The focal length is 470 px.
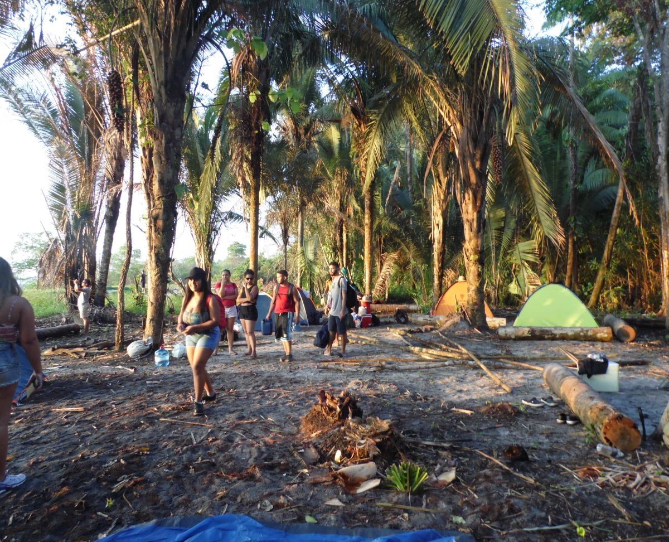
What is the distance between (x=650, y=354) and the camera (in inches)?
330

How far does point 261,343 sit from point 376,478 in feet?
24.6

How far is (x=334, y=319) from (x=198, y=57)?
5517 millimetres

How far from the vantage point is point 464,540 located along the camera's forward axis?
8.77 feet

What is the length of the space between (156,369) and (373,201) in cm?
1106

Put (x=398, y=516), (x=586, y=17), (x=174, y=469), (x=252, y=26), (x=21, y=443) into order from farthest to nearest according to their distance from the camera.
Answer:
(x=586, y=17), (x=252, y=26), (x=21, y=443), (x=174, y=469), (x=398, y=516)

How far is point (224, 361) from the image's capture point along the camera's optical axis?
844 centimetres

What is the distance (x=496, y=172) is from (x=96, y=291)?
13.3 meters

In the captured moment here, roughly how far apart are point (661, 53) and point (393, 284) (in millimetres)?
14170

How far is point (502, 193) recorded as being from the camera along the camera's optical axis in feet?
49.1

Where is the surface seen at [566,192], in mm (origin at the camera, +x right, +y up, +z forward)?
(8359, 2827, 16844)

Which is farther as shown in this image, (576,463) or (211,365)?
(211,365)

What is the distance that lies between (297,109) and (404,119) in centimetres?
940

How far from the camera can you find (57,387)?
6457mm

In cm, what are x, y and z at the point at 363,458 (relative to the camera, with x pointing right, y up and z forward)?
(23, -150, 373)

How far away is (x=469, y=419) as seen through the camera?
193 inches

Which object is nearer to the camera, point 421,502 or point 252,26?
point 421,502

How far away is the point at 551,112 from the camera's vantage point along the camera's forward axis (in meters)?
11.8

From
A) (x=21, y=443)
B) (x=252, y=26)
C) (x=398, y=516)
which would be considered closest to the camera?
(x=398, y=516)

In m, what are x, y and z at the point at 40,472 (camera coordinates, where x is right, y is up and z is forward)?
(-2.32, -1.59, 3.68)

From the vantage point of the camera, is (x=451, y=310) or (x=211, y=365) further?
(x=451, y=310)

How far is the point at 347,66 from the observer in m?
13.1

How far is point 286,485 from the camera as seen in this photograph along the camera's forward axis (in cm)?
347
